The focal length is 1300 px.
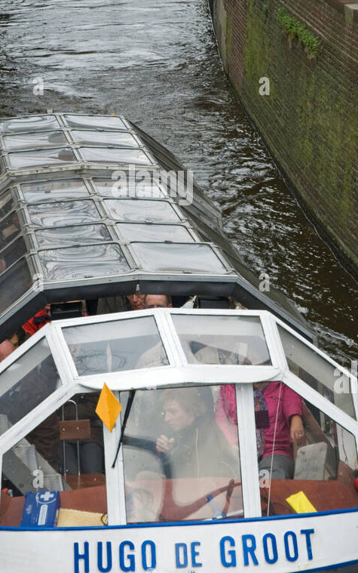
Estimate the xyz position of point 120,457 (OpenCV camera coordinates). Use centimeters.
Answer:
(-35, 101, 778)

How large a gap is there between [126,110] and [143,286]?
11.4 meters

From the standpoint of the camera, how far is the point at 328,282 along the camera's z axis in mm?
13135

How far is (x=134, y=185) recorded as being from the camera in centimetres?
1100

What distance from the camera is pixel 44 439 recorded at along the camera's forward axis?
7948 millimetres

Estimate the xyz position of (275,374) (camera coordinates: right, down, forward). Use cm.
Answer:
(59, 53, 804)

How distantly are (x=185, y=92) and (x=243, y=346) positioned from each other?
13.0 meters

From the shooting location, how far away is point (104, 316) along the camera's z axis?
832 centimetres

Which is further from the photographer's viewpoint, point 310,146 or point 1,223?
point 310,146

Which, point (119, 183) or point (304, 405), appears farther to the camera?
point (119, 183)

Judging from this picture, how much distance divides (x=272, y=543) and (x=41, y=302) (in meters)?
2.23

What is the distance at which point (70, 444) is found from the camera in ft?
26.1

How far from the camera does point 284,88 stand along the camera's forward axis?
16596 mm

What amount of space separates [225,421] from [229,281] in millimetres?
1341

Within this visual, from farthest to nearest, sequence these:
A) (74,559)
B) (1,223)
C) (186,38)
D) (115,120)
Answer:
1. (186,38)
2. (115,120)
3. (1,223)
4. (74,559)

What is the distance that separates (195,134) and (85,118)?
5.63 m

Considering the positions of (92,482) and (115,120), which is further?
(115,120)

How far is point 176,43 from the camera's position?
958 inches

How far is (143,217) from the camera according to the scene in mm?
10170

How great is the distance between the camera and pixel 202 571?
7.61 meters

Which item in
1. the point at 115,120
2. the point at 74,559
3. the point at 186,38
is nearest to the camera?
the point at 74,559

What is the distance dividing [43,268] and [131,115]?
35.1 ft

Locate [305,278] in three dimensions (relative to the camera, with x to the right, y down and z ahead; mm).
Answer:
(1285, -85, 13253)
